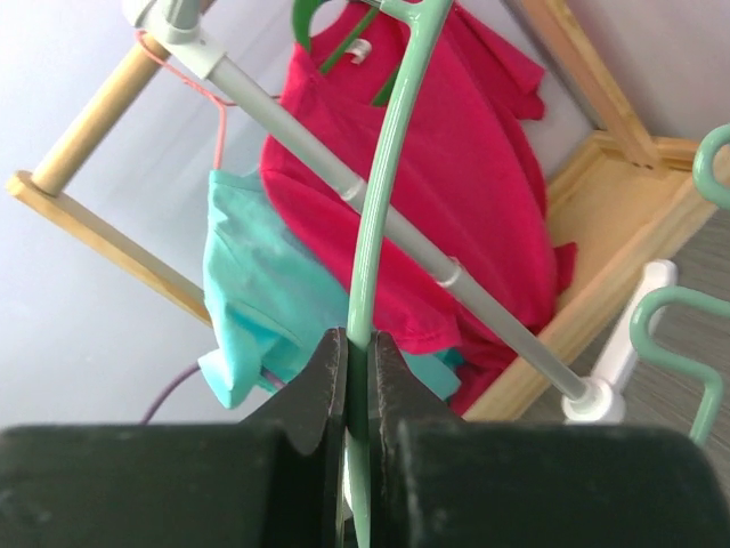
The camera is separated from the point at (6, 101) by 55.5 cm.
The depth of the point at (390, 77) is 54.1 cm.
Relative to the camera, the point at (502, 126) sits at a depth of 65.2 cm.
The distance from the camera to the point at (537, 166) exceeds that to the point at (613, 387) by 17.8 cm.
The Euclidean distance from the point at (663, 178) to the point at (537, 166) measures 16.2 cm.
